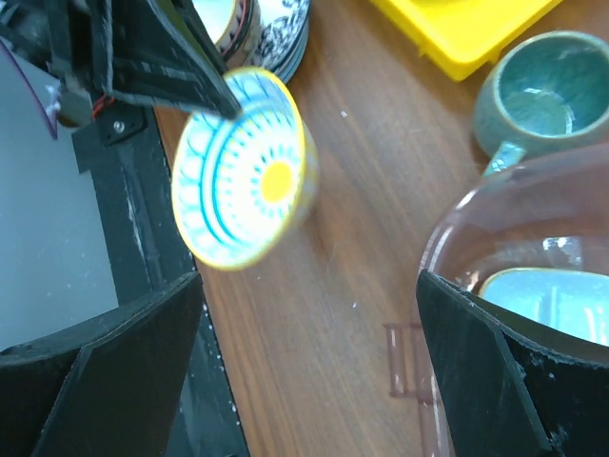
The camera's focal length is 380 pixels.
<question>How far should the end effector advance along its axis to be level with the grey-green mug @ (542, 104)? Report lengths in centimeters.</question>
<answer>24.5 centimeters.</answer>
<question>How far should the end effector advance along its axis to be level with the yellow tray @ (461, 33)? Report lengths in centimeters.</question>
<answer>34.3 centimeters.</answer>
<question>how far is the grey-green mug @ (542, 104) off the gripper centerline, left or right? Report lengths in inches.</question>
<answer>Right by 8.8 inches.</answer>
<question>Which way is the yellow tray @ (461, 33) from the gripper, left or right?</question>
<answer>Right.</answer>
